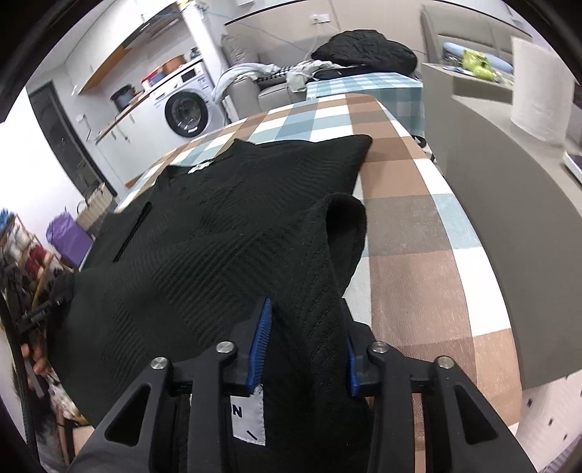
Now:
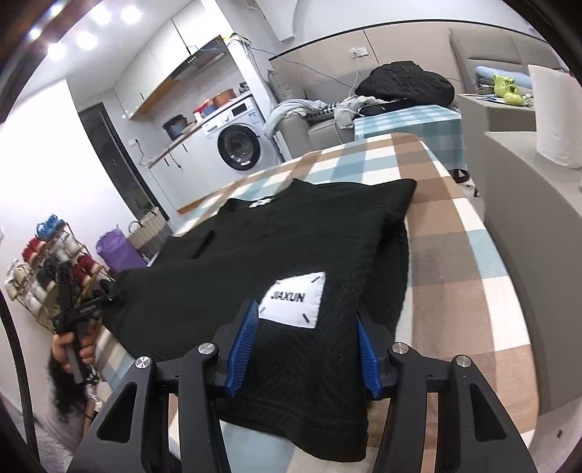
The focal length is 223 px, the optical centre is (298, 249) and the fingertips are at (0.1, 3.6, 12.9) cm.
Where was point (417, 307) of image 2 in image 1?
[377, 282]
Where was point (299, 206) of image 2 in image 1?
[239, 167]
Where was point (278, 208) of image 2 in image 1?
[216, 172]
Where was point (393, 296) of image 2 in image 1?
[348, 274]
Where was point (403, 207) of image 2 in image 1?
[356, 165]
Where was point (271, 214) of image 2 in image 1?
[210, 178]
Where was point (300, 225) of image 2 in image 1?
[239, 187]
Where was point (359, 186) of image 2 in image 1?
[306, 143]
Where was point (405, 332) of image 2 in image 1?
[364, 312]
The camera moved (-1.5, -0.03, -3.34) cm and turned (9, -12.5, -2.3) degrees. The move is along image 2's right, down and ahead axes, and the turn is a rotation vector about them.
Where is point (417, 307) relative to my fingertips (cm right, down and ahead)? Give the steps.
Match in image 1: (377, 282)
Lens distortion: too large to triangulate
Depth by eye ≈ 15.2 cm
Right of the camera ≈ 9.3 cm
Down from the camera ≈ 4.5 cm
Offset = (right, down, depth) - fingertips = (9.3, 4.5, 15.2) - (0.1, 3.6, 12.9) = (9.2, 0.9, 2.3) cm
Between the fingers? no
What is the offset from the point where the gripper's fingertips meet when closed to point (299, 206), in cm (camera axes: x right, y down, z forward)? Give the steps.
Match in image 1: (239, 167)
Lens distortion: small
Corrected for the turn = (239, 167) rotated by (-9, 12.5, 2.3) degrees = (293, 206)
Disparity in x = 293 - 299 = -6 px, too small to triangulate
Depth by eye ≈ 34.0 cm
Right of the camera ≈ 0.1 cm
Down from the camera ≈ -6.7 cm
Offset = (right, down, depth) - fingertips = (0.1, -6.7, 34.0) - (0.1, 3.6, 12.9) = (0.0, -10.3, 21.1) cm
Between the fingers? no
